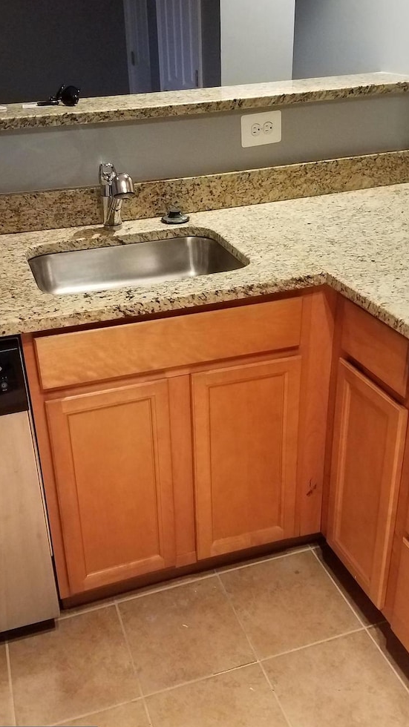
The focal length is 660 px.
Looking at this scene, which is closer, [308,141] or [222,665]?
[222,665]

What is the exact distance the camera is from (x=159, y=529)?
1.65 metres

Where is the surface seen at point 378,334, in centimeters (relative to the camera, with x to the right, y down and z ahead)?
(36, -6, 135)

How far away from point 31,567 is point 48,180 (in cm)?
100

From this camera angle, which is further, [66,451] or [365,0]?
[365,0]

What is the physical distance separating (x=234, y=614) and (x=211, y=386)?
0.63m

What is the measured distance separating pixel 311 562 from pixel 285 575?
90 mm

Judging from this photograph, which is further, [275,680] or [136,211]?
[136,211]

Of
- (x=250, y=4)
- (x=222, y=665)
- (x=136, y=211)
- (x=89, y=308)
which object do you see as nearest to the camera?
(x=89, y=308)

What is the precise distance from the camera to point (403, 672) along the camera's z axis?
1547 millimetres

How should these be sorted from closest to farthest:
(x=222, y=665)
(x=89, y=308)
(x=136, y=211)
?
(x=89, y=308) → (x=222, y=665) → (x=136, y=211)

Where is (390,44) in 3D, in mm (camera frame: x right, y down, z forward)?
(577, -994, 2022)

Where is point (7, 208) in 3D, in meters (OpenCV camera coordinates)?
(-0.53, -0.42, 1.74)

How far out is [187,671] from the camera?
1556 mm

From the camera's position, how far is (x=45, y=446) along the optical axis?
1436 mm

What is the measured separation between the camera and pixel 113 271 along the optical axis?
1799 mm

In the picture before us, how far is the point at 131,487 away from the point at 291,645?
55 centimetres

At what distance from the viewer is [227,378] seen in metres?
1.51

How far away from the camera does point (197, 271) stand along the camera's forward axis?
6.03 ft

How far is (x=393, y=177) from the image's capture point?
80.9 inches

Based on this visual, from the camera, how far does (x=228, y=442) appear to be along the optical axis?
5.22 feet

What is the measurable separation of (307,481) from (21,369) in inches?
32.1

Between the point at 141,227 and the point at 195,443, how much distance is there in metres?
0.64
